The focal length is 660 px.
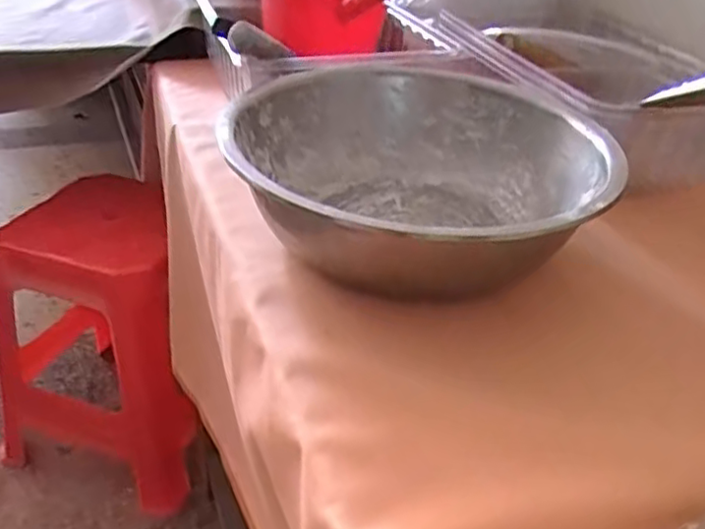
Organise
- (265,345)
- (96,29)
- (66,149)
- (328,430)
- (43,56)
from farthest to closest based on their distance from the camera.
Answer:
(66,149) → (96,29) → (43,56) → (265,345) → (328,430)

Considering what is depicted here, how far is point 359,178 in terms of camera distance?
0.726 meters

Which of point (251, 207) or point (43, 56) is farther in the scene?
point (43, 56)

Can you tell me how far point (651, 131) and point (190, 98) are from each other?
566 mm

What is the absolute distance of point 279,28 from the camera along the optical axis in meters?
0.903

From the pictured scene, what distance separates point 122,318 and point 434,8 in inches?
26.45

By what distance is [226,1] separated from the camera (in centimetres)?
101.4

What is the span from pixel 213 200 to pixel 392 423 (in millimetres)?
323

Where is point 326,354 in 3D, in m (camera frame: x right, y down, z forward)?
(-0.019, 0.066, 0.478)

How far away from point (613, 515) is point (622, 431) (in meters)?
0.065

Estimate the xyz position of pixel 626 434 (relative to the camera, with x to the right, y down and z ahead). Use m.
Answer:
(0.174, 0.108, 0.417)

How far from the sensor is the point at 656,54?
879 mm

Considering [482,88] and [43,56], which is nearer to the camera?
[482,88]

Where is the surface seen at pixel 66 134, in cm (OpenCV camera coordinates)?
(-110.9, -50.5, 254.0)

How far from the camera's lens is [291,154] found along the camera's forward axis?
68.0cm

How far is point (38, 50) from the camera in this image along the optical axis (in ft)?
3.380

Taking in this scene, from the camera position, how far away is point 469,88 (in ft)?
2.311

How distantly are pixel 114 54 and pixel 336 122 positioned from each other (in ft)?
1.768

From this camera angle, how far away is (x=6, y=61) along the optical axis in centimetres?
100.8

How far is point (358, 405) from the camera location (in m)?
0.438

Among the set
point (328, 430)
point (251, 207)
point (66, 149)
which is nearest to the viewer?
point (328, 430)

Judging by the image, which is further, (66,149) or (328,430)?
(66,149)

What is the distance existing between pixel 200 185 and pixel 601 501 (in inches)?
19.64
